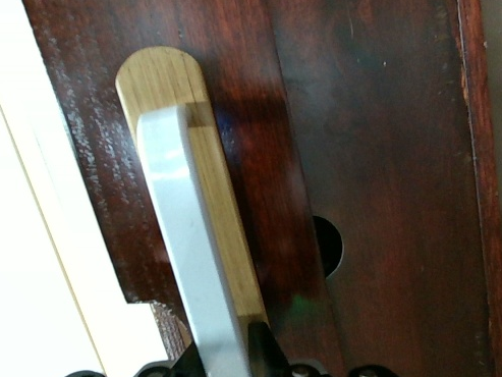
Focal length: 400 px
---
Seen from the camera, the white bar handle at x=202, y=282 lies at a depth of 119 millimetres.
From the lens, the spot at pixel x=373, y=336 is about 235 millimetres away.
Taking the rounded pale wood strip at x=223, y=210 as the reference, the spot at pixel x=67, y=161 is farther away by 76 millimetres.
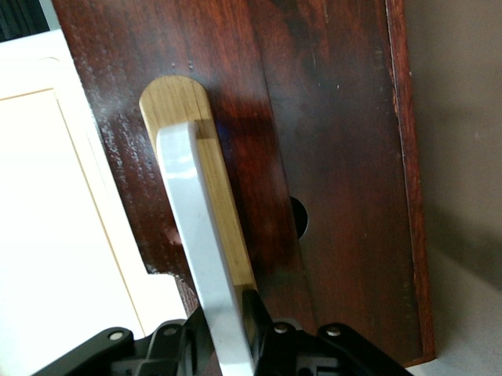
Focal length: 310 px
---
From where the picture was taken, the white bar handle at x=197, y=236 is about 114 millimetres away.
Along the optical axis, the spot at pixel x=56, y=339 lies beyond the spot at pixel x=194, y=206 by 150 millimetres.
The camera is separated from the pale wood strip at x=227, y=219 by 134 millimetres.
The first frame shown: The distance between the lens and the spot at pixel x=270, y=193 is 147 millimetres.
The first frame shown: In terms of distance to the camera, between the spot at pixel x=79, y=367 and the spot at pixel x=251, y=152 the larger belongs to the spot at pixel x=79, y=367.
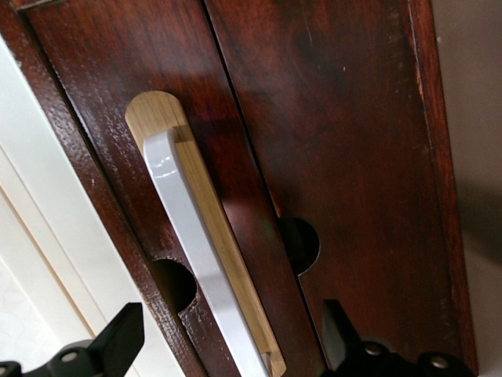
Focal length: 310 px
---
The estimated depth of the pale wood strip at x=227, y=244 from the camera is 182 millimetres.
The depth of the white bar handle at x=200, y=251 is 148 millimetres.
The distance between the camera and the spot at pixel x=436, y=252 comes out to 200 millimetres.
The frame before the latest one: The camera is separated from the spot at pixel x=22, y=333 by 258 millimetres.
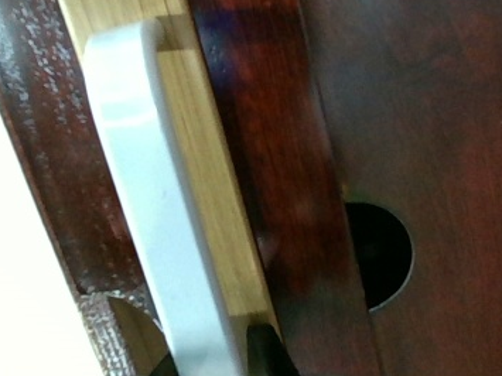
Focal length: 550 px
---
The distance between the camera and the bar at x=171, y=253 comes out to 126 millimetres.
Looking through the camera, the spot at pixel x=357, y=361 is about 189 millimetres away.
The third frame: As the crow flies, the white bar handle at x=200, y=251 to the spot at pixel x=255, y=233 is 45 millimetres.
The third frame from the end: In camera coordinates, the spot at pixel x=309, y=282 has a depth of 253 millimetres.
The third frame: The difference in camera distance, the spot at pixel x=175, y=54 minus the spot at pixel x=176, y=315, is -45 millimetres.
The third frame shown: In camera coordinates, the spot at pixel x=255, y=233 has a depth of 184 millimetres.
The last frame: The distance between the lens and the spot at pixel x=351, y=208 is 180 millimetres.
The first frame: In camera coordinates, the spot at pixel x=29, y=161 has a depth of 212 millimetres.
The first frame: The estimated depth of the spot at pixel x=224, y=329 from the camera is 123 millimetres.
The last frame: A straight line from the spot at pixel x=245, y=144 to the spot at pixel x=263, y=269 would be 37 millimetres long.
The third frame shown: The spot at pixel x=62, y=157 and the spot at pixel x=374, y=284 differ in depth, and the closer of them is the spot at pixel x=62, y=157.
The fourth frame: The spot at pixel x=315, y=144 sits 162 millimetres from the camera.
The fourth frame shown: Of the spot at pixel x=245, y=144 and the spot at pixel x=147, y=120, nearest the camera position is the spot at pixel x=147, y=120.
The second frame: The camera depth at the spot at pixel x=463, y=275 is 211 millimetres.
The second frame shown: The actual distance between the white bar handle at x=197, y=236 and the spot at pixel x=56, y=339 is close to 237 millimetres.
